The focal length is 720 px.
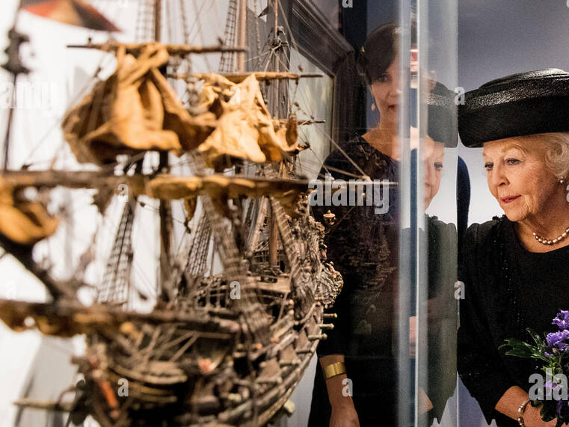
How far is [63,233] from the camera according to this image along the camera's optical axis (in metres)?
1.81

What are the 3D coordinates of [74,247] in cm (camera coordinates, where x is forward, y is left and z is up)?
(185, 52, -9)

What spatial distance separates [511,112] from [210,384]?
170cm

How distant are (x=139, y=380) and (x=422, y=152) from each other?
4.77 feet

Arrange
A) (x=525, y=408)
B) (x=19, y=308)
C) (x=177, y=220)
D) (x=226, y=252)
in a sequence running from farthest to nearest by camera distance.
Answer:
1. (x=525, y=408)
2. (x=177, y=220)
3. (x=226, y=252)
4. (x=19, y=308)

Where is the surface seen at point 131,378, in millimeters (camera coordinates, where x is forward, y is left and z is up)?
(1428, 297, -323)

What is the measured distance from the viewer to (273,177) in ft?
6.91

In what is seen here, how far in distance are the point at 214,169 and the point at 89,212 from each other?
383 mm

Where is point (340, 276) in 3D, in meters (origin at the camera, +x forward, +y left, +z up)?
(2.43, -0.19, -0.21)

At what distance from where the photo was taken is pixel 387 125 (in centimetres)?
246

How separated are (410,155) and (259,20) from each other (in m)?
0.68

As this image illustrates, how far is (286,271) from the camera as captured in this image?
85.5 inches

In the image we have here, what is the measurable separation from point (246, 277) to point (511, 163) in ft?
4.15

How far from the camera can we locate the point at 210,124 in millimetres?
1619

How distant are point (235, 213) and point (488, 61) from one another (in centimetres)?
135

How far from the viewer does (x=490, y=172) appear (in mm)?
2685

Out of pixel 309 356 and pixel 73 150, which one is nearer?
pixel 73 150

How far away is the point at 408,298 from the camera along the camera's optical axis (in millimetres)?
2531

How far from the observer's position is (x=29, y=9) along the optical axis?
1.73m

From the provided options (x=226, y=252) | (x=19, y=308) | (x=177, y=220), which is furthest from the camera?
(x=177, y=220)

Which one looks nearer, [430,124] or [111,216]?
[111,216]

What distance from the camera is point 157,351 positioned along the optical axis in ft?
5.00

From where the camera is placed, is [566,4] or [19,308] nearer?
[19,308]
